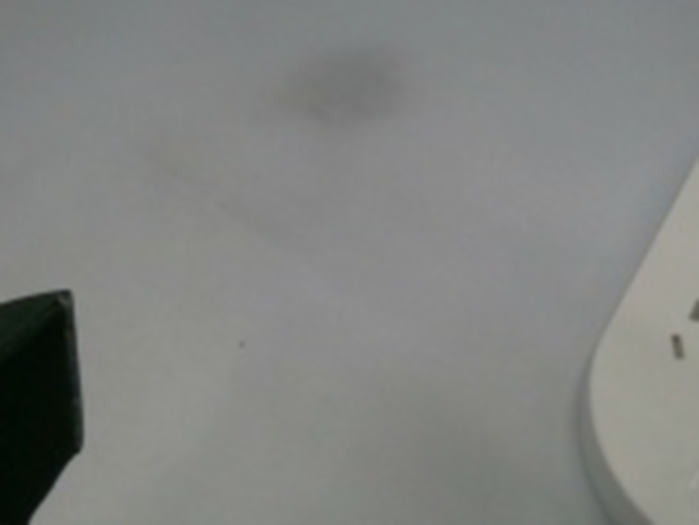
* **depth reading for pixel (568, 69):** 31.8 cm.
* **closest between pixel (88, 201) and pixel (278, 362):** Pixel (278, 362).
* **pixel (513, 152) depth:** 29.7 cm.
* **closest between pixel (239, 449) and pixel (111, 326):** Pixel (239, 449).
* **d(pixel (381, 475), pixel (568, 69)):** 20.0 cm.
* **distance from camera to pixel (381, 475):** 23.3 cm.
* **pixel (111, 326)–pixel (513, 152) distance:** 18.3 cm.
